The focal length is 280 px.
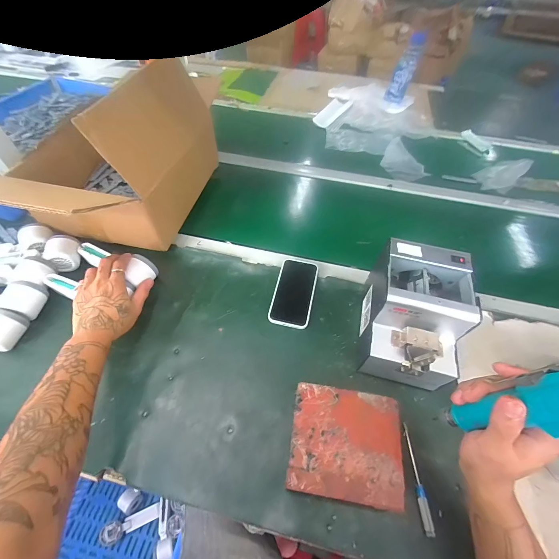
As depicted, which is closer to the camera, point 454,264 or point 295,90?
point 454,264

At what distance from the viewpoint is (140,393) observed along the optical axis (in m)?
0.444

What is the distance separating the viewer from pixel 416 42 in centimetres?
91.3

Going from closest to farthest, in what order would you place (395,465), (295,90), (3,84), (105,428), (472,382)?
1. (472,382)
2. (395,465)
3. (105,428)
4. (295,90)
5. (3,84)

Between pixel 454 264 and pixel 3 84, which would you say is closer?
pixel 454 264

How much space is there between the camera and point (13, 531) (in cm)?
22.0

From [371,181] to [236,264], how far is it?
0.486 meters

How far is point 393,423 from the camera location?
39.2cm

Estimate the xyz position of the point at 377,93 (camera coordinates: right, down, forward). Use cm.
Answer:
(37.8, -71.9, 108.8)

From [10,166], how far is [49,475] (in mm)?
574

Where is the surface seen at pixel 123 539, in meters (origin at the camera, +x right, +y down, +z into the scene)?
(-0.484, 0.806, 0.872)

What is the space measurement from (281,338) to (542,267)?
3.580 feet

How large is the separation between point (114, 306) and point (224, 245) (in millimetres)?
265

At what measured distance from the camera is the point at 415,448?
412 mm

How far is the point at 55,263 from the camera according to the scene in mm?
539

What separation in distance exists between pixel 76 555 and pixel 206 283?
98.7cm

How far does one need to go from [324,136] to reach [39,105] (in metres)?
0.874

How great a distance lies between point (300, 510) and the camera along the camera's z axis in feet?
1.191

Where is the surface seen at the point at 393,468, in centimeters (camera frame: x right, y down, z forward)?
(14.8, 24.5, 36.4)

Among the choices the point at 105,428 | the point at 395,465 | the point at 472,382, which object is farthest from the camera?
the point at 105,428

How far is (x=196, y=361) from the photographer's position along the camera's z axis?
47.4cm

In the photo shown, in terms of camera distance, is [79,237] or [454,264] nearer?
[454,264]

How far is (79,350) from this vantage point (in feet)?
1.249
